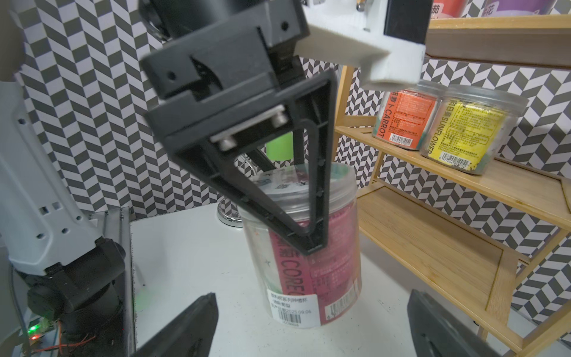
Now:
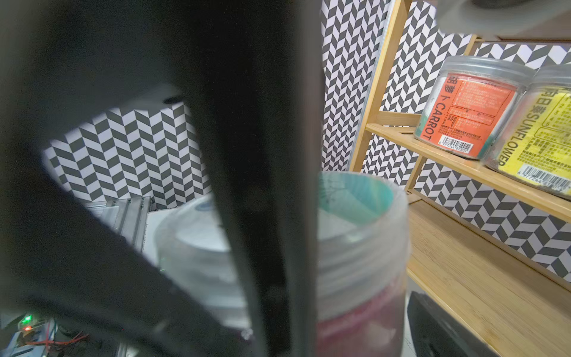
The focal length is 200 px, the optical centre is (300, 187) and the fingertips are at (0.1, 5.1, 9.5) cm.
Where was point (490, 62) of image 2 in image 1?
[418, 81]
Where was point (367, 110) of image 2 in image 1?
[335, 116]
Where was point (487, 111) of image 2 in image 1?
[419, 115]
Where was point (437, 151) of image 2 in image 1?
[388, 145]
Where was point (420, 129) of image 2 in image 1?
[376, 129]
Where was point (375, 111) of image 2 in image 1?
[341, 116]
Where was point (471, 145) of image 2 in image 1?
[411, 140]
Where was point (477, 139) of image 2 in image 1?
[415, 136]
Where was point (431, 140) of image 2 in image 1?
[384, 137]
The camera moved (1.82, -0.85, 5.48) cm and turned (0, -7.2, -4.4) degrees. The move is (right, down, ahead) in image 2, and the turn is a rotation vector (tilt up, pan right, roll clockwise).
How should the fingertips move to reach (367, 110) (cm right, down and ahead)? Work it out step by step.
In image 1: (335, 116)
Lens distortion: small
Corrected for the turn = (335, 116) rotated by (0, 7.2, 4.4) degrees = (367, 118)
Shift in y = 118 − 110 = 8 px, too small to triangulate
Depth ≈ 28.3 cm
Right of the camera ≈ 9.3 cm
Down from the camera ≈ -10.2 cm
From the fingertips = (right, down, depth) − fingertips = (9.3, -10.2, 28.3) − (0.1, 5.1, 9.5) = (9.2, -15.3, 18.8) cm
If I closed now, would that point be between the fingertips? no
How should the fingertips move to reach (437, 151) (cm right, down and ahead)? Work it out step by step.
In image 1: (388, 145)
Lens distortion: small
Corrected for the turn = (388, 145) rotated by (0, 7.2, 4.4) degrees = (423, 150)
Shift in x = 423 − 437 = -14 px
Pixels from centre = 423 − 300 = 123 px
Depth = (focal length × move right − pixels from centre × move ahead) / shift = (200 × 1.82 − 123 × 5.48) / (-14) = (364 − 674.04) / (-14) = -310.04 / (-14) = 22.1 cm
Right of the camera ≈ 15.0 cm
Down from the camera ≈ -3.8 cm
From the fingertips = (right, down, depth) − fingertips = (15.0, -3.8, 22.1) − (0.1, 5.1, 9.5) = (14.9, -8.9, 12.6) cm
If I closed now, would that point be between the fingertips? no
